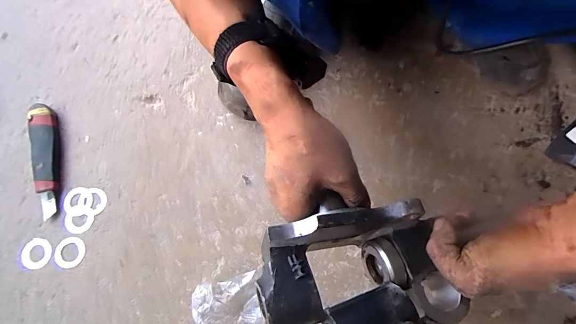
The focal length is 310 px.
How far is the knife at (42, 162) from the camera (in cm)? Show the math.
Opposite edges: (39, 103), (49, 219)
Real span parallel to the image plane ~ 17.2 cm
Span in the image = sqrt((49 - 39)**2 + (219 - 103)**2) = 116 px
Distance = focal length * real span / span in the image = 310 * 17.2 / 116 = 46.0 cm
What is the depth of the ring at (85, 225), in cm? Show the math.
Opposite edges: (64, 219), (94, 219)
Real span parallel to the image plane ~ 4.3 cm
Span in the image = 94 - 64 = 30 px
Distance = focal length * real span / span in the image = 310 * 4.3 / 30 = 44.4 cm
